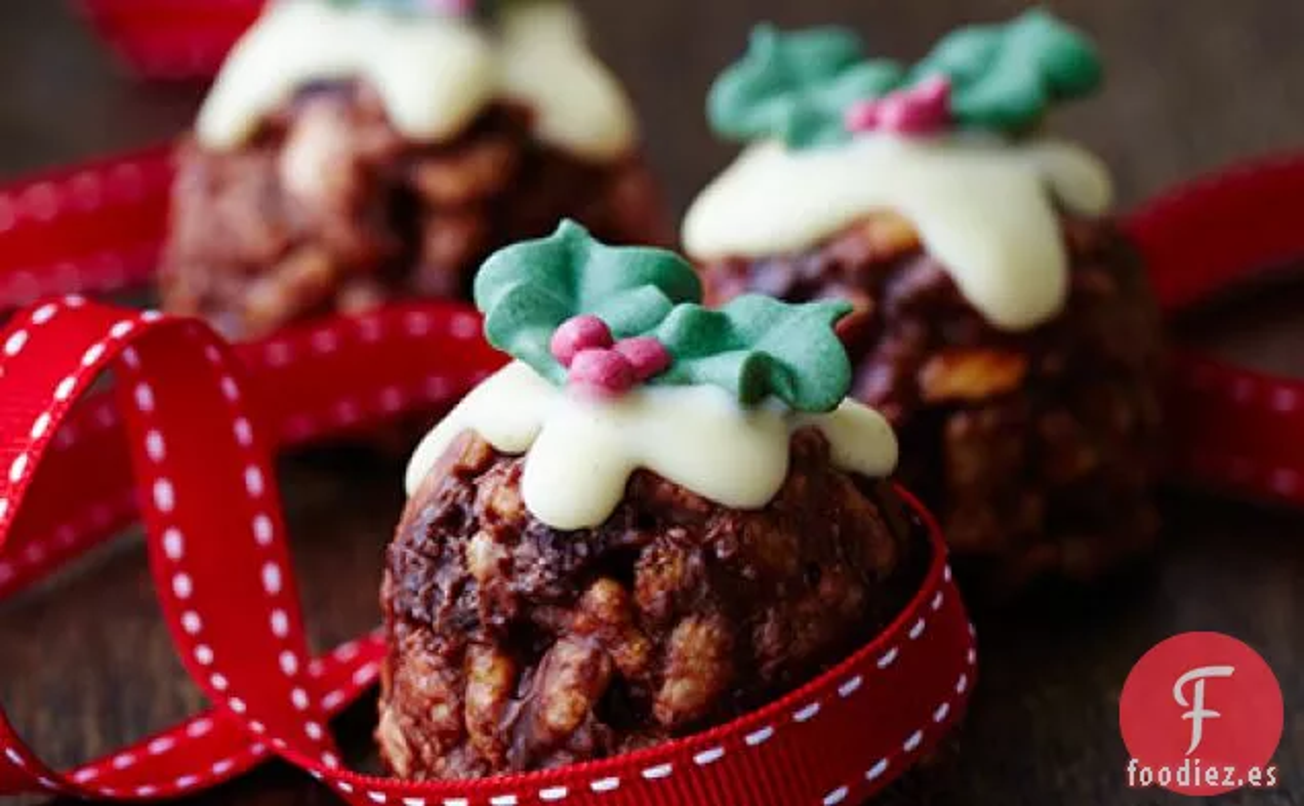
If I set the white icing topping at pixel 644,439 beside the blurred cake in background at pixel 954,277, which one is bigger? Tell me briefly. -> The blurred cake in background wins.
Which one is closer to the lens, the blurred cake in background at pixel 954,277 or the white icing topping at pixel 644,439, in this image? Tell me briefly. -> The white icing topping, it seems.
